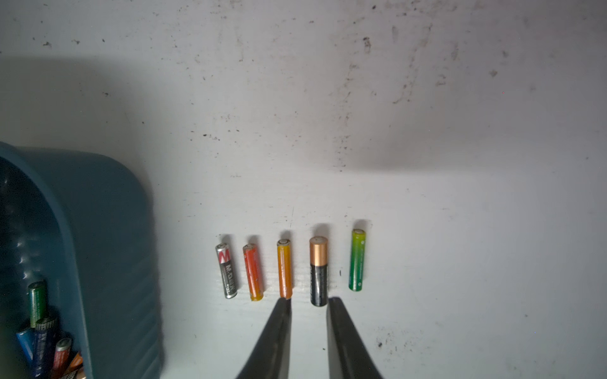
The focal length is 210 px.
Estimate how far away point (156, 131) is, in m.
0.17
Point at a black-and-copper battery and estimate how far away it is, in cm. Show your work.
Location: (319, 242)
Edges: (318, 236), (318, 306)
Apparent span = 306 - 236 = 70 px
Physical span ~ 5.0 cm
Distance = focal length * physical span / apparent span = 210 * 5.0 / 70 = 15.0 cm
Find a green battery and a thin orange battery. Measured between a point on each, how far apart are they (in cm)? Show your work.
Green battery: at (359, 236), depth ~ 15.4 cm
Thin orange battery: at (251, 258), depth ~ 16.6 cm
Difference in the image plane ~ 8.3 cm
Depth difference = 16.6 - 15.4 = 1.2 cm
Distance = sqrt(difference in the image plane**2 + depth difference**2) = sqrt(8.3**2 + 1.2**2) = 8.4 cm
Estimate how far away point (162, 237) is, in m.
0.18
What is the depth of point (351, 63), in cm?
14.3
